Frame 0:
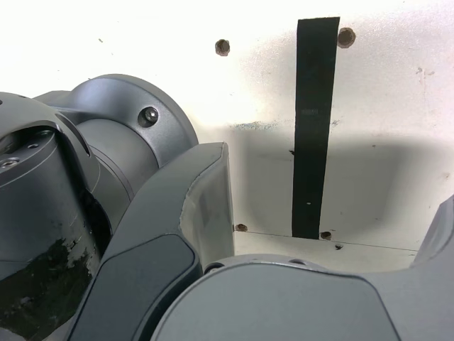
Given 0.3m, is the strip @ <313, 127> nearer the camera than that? yes
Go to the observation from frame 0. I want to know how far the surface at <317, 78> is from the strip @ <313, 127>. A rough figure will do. about 0.03m
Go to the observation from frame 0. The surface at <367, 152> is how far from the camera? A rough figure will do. about 0.17m
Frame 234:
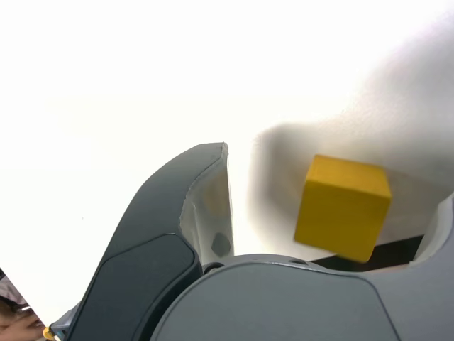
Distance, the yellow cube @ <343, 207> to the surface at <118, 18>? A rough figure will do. about 0.19m
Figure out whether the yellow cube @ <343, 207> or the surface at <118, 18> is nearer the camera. the yellow cube @ <343, 207>
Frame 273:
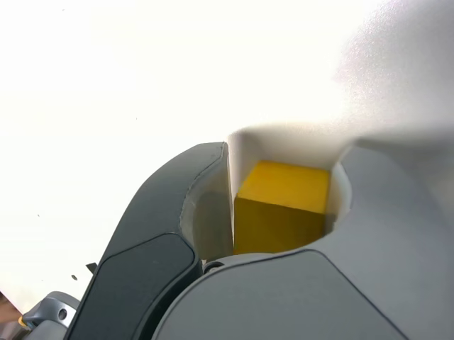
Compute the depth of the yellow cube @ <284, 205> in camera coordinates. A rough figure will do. about 0.12m
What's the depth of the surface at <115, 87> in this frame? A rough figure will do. about 0.17m
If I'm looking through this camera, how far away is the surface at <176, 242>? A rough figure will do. about 0.07m
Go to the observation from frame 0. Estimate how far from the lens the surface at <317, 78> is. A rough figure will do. about 0.15m
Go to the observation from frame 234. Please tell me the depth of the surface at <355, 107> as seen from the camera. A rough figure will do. about 0.15m
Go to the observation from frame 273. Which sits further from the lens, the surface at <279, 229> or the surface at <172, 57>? the surface at <172, 57>
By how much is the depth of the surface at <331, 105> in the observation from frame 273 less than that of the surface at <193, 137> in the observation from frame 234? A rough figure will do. 0.07m
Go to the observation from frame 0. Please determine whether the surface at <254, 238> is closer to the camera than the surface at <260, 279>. no
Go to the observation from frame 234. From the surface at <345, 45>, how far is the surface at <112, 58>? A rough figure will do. about 0.16m
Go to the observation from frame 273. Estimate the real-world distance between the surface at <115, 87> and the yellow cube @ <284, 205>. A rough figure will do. about 0.13m
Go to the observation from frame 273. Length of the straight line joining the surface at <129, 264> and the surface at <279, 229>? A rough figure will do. about 0.08m
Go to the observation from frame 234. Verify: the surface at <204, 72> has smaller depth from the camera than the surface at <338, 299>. no
